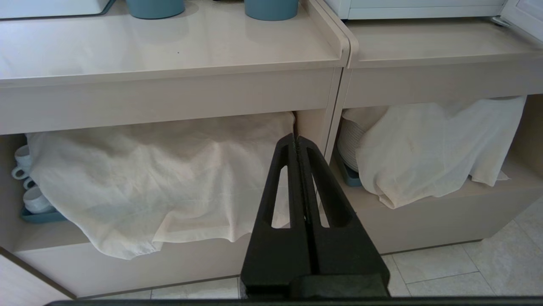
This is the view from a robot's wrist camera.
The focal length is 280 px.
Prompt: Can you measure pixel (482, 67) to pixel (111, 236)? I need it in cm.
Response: 95.1 centimetres

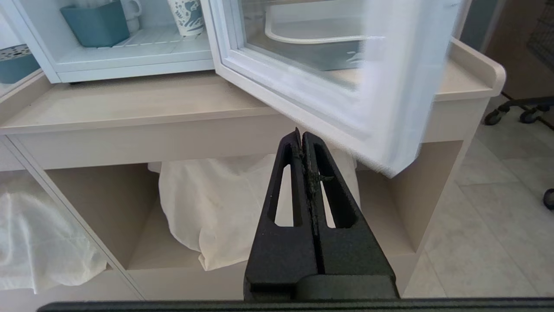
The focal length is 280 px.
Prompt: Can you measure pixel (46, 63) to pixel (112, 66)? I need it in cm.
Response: 12.7 centimetres

